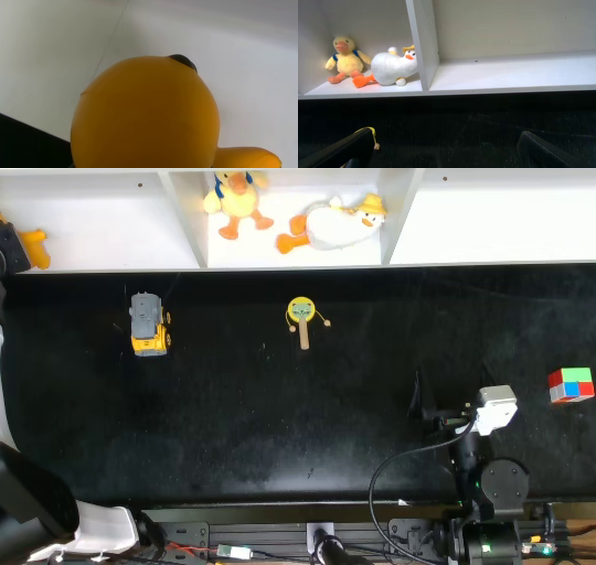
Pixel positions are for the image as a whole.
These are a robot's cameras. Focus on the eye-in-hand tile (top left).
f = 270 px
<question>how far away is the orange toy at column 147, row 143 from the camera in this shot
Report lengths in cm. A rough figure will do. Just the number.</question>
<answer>7</answer>
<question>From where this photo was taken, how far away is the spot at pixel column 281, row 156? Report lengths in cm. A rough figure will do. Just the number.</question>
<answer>19</answer>
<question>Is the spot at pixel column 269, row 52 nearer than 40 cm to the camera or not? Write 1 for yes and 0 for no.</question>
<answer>1</answer>
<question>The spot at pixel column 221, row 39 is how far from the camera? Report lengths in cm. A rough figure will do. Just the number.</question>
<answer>23</answer>
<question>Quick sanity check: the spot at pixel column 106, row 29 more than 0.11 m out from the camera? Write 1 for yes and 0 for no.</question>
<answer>1</answer>
